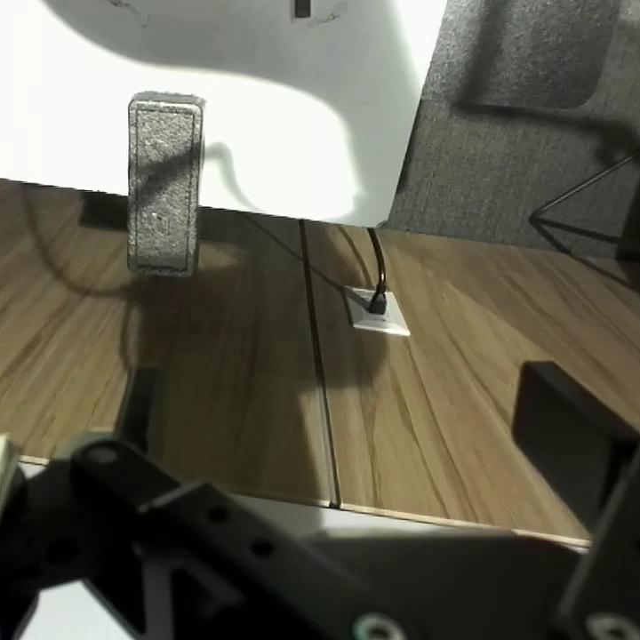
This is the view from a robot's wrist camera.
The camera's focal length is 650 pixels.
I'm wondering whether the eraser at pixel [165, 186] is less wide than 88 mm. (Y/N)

Y

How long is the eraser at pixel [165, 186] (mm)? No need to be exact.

Approximately 124 mm

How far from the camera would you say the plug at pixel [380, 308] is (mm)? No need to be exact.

Approximately 954 mm

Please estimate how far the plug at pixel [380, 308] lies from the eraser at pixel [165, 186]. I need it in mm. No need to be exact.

Approximately 590 mm

